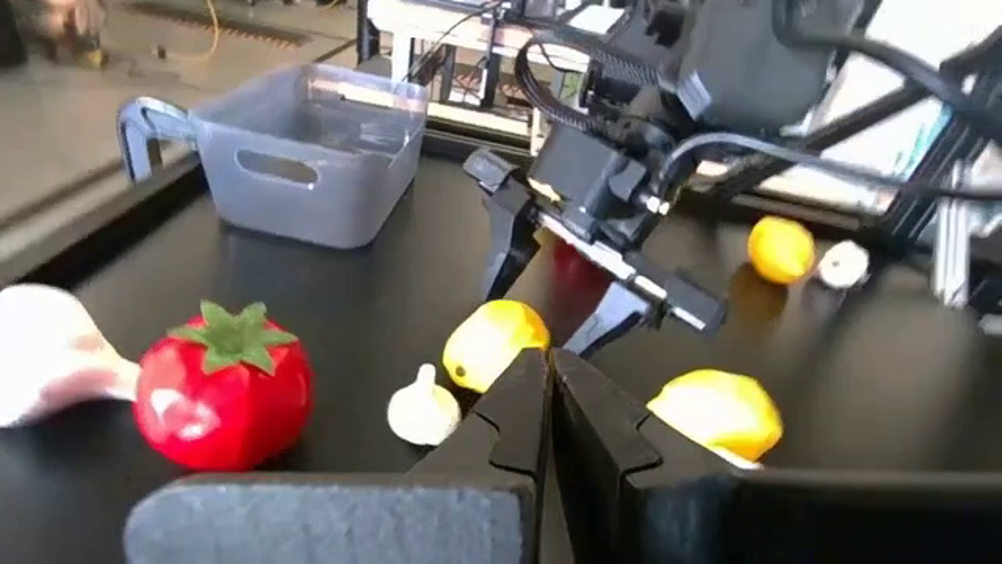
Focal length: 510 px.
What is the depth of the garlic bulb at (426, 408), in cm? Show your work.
Real span ≈ 3.2 cm
Endpoints: (398, 436), (445, 390)
Span in pixels = √((445 − 398)² + (436 − 390)²) = 66 px
Distance = focal length × real span ÷ span in pixels = 510 × 3.2 ÷ 66 = 24.7 cm
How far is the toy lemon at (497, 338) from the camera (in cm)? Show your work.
Real span ≈ 6.0 cm
Endpoints: (448, 373), (535, 311)
Span in pixels = √((535 − 448)² + (373 − 311)²) = 107 px
Distance = focal length × real span ÷ span in pixels = 510 × 6.0 ÷ 107 = 28.6 cm
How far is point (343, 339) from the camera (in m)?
0.31
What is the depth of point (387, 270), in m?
0.38
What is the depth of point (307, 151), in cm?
33.7
